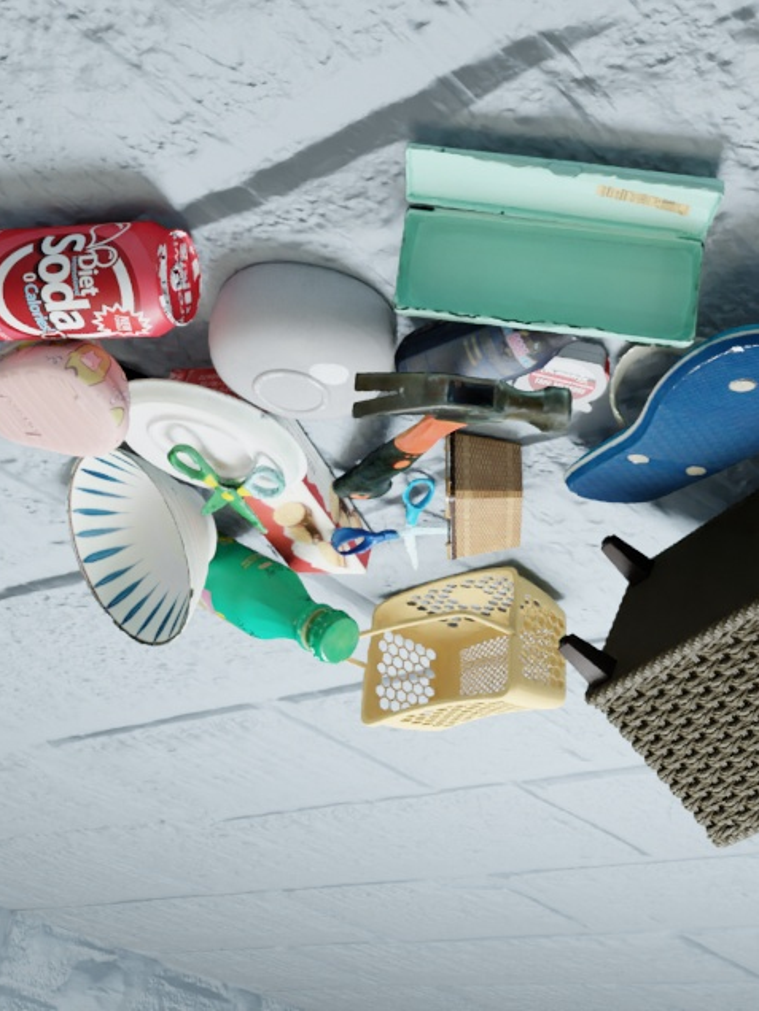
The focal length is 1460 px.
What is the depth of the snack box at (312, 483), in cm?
119.3
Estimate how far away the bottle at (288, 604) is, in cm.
126.2
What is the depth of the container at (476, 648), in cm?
133.5
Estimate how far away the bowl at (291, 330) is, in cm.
101.4
